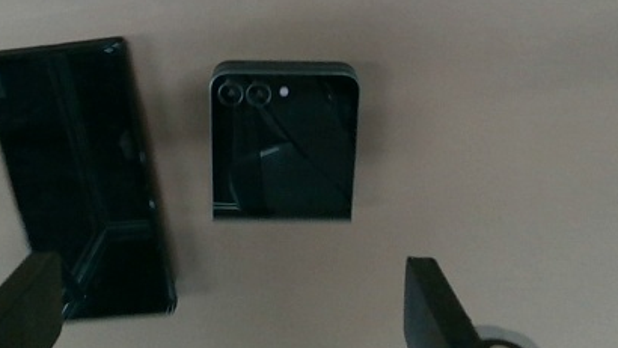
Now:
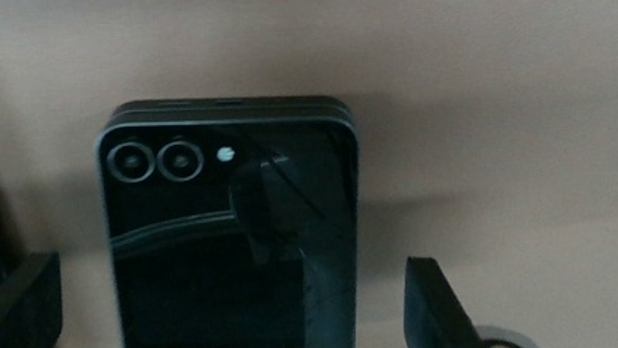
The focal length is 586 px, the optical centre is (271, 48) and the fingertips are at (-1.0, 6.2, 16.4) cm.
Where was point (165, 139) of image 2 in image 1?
[250, 81]
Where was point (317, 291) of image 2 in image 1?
[330, 176]
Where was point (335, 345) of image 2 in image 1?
[339, 213]
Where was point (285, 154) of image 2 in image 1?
[318, 93]
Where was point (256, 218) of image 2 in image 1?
[299, 126]
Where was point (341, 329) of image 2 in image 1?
[343, 201]
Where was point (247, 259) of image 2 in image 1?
[292, 155]
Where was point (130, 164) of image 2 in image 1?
[229, 95]
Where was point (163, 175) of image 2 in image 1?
[248, 102]
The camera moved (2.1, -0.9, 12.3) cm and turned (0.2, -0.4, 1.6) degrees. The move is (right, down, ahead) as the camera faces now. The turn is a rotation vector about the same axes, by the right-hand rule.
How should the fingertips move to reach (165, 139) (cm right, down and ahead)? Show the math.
Same point in image 1: (250, 81)
Lens distortion: small
With the camera's turn undone = (250, 81) rotated by (-0.2, 0.4, -1.6) degrees = (255, 84)
Shift in x = 255 − 165 = 90 px
Pixels from centre = 255 − 271 = -16 px
Depth = (focal length × move right − pixels from centre × move ahead) / shift = (586 × 2.1 − (-16) × 12.3) / 90 = (1230.6 − (-196.8)) / 90 = 1427.4 / 90 = 15.9 cm
Right of the camera = (x − centre x) × depth / focal length = (165 − 271) × 15.9 / 586 = -2.9 cm
Down from the camera = (y − centre y) × depth / focal length = (139 − 48) × 15.9 / 586 = 2.5 cm
From the fingertips = (right, down, depth) − fingertips = (-2.9, 2.5, 15.9) − (-1.0, 6.2, 16.4) = (-1.9, -3.7, -0.5) cm
Is that point where the fingertips would close? no
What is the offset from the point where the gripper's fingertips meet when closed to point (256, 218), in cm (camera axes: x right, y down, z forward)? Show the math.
Same point in image 1: (299, 126)
Lens distortion: small
With the camera's turn undone = (299, 126) rotated by (-0.2, 0.4, -1.6) degrees = (305, 127)
Shift in y = 127 − 218 = -91 px
Pixels from centre = 127 − 48 = 79 px
Depth = (focal length × move down − pixels from centre × move ahead) / shift = (586 × (-0.9) − 79 × 12.3) / (-91) = (-527.4 − 971.7) / (-91) = -1499.1 / (-91) = 16.5 cm
Right of the camera = (x − centre x) × depth / focal length = (256 − 271) × 16.5 / 586 = -0.4 cm
Down from the camera = (y − centre y) × depth / focal length = (218 − 48) × 16.5 / 586 = 4.8 cm
From the fingertips = (right, down, depth) − fingertips = (-0.4, 4.8, 16.5) − (-1.0, 6.2, 16.4) = (0.6, -1.4, 0.1) cm
Is that point where the fingertips would close? maybe
